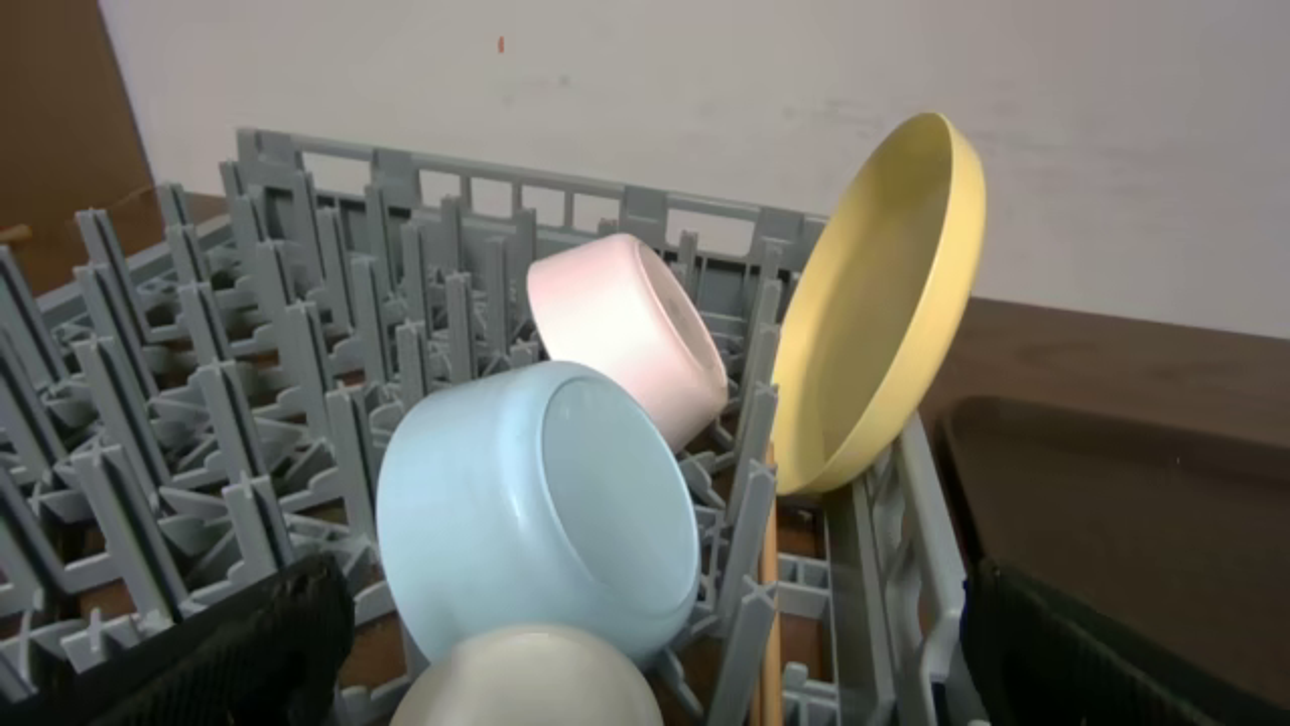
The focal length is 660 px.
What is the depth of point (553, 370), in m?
0.219
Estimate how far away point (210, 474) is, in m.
0.314
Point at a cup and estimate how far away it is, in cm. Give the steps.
Position in the image: (537, 682)
Edges: (424, 675), (641, 675)
Apparent size = 641 - 424 = 217 px
True size ~ 4.8 cm
Distance = focal length * true size / apparent size = 660 * 4.8 / 217 = 14.6 cm
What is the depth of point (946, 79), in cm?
51.8
